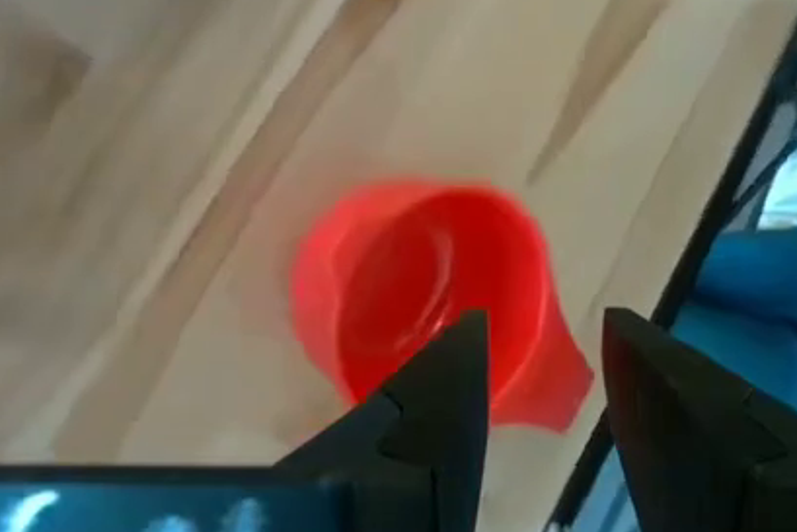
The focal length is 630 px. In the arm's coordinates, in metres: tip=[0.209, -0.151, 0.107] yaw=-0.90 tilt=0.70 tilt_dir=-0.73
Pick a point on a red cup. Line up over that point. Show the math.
Red cup: at (423, 252)
Where the gripper would land: (282, 220)
Gap right in the picture ~ 0.041 m
Gap up in the picture ~ -0.015 m
Picture right, in the arm's axes = (cos(yaw), sin(yaw)) = (cos(-0.90), sin(-0.90)) = (0.622, -0.783)
Picture up, in the arm's axes = (-sin(yaw), cos(yaw)) = (0.783, 0.622)
Move = gap right * picture right + gap up * picture up = 0.041 * (0.622, -0.783) + (-0.015) * (0.783, 0.622) = (0.014, -0.041) m
New position = tip + move = (0.209, -0.151) + (0.014, -0.041) = (0.223, -0.192) m
Distance to move = sqrt(0.014**2 + (-0.041)**2) = 0.043 m
Lined up to begin with (within 0.02 m)? 0.043 >= 0.02, so no
